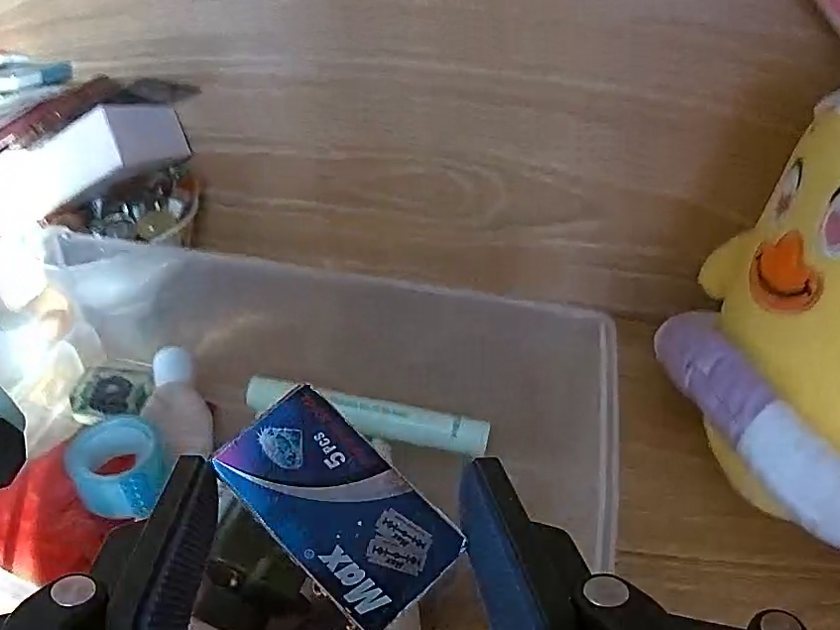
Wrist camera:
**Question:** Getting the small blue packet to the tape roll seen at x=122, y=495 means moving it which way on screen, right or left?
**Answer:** Left.

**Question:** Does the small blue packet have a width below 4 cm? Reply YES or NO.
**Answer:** YES.

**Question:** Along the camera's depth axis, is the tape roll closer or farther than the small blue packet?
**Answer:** Farther.

